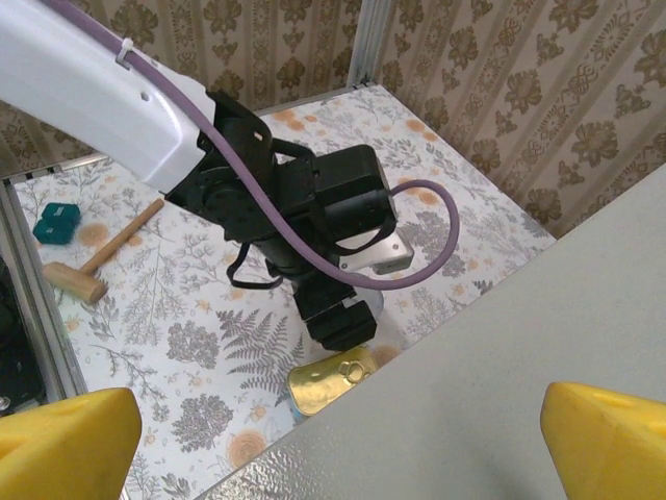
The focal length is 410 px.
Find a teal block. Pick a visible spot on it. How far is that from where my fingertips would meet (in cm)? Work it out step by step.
Where the fingertips would meet: pixel (341, 404), depth ≈ 9.3 cm
Teal block: pixel (54, 221), depth ≈ 53.4 cm
Ahead = object depth - fingertip depth = 53.4 - 9.3 = 44.1 cm
Right of the fingertips ≈ -37.5 cm
Down from the fingertips ≈ -7.3 cm
Distance = √(ahead² + right² + down²) = √(44.1² + (-37.5)² + (-7.3)²) = 58.3 cm
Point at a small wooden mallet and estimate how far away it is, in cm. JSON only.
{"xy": [99, 260], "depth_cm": 52.4}
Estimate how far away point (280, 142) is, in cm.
33.3
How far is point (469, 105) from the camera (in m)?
0.75
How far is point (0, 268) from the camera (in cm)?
45.2
